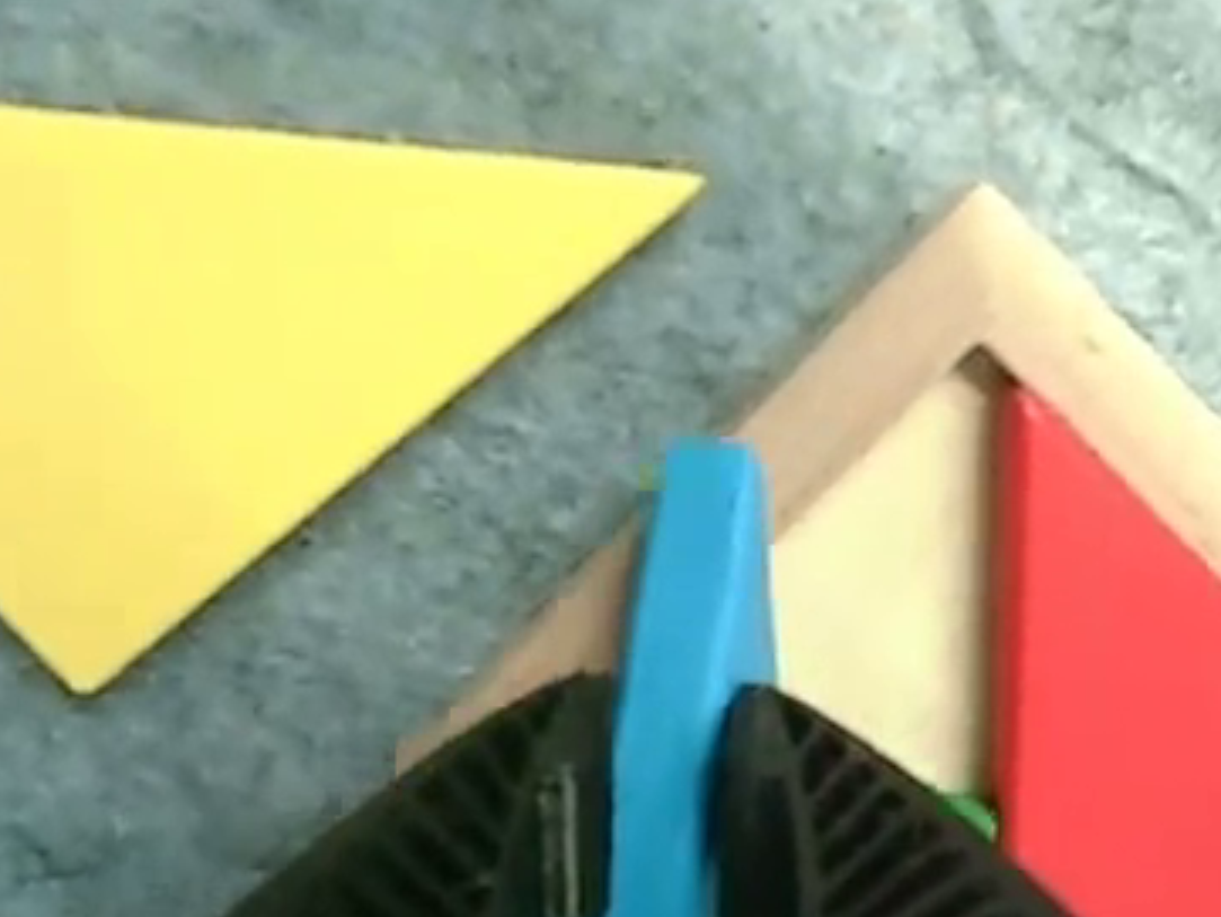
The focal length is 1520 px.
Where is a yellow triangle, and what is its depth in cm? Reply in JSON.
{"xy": [99, 336], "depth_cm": 12.4}
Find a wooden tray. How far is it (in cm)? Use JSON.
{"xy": [1161, 438], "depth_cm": 12.9}
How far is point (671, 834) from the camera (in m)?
0.11
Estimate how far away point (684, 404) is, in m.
0.14
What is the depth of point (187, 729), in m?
0.14
